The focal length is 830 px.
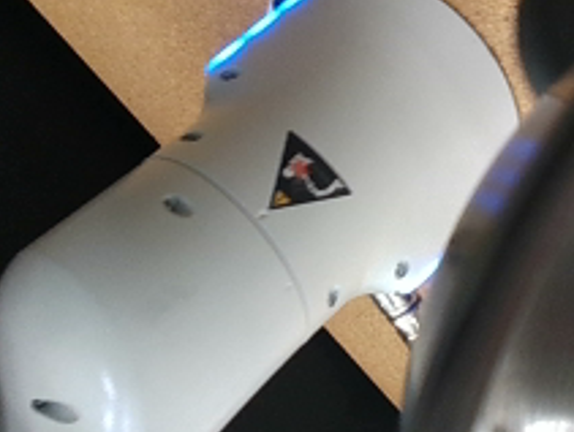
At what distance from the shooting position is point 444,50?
0.380 meters

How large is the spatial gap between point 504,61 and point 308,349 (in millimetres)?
356

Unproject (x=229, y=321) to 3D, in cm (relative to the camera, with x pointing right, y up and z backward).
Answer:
(-2.2, -4.1, -32.1)

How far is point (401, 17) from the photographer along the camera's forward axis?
38.4 cm

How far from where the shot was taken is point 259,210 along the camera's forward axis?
336mm

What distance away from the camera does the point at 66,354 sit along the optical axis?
11.92 inches

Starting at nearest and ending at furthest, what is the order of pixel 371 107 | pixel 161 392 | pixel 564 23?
pixel 564 23 < pixel 161 392 < pixel 371 107

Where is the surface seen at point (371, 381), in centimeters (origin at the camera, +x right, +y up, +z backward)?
(7.1, -14.0, -69.3)

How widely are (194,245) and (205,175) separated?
0.110 feet

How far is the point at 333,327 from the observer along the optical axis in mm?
679

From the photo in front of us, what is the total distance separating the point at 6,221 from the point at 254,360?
419 millimetres

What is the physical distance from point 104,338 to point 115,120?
45.1 centimetres

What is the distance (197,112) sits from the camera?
2.036 feet

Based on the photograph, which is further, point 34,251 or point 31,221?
point 31,221

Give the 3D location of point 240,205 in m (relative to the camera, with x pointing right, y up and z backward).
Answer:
(-0.018, 0.004, -0.334)

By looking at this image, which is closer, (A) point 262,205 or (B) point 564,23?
(B) point 564,23

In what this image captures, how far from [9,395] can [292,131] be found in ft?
0.503

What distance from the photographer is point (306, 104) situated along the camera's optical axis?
0.363 meters

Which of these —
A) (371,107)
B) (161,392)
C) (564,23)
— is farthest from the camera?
(371,107)

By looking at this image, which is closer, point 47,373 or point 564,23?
point 564,23

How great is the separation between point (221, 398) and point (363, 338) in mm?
343

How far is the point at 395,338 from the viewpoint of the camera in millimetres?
618

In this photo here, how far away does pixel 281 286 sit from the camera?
1.095ft
